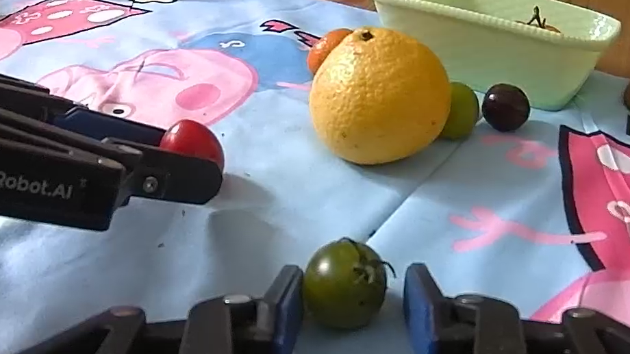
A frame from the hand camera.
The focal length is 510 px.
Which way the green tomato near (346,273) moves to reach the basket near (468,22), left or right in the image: right.
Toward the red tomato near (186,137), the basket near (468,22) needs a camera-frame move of 14 cm to the left, 7 cm down and 10 cm back.
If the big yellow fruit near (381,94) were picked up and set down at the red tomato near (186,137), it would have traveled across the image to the left.
